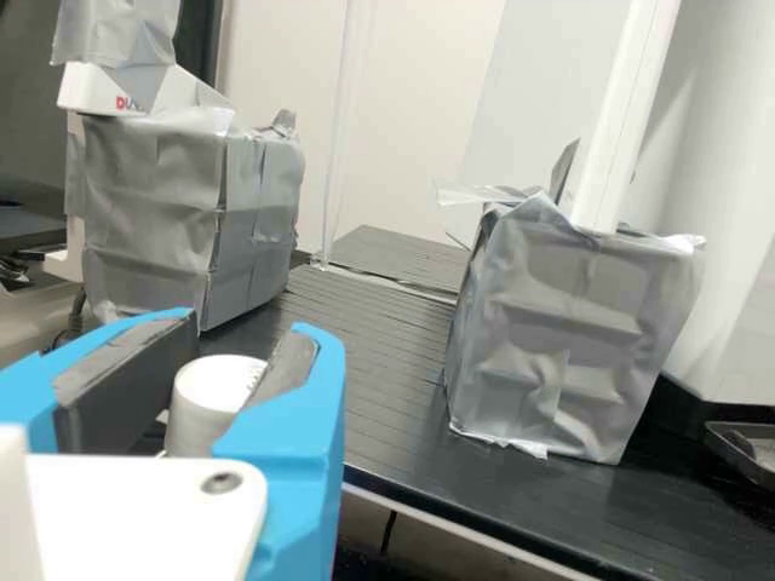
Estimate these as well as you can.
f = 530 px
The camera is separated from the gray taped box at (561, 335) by 0.253 m.
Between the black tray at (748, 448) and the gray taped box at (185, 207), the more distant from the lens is the gray taped box.
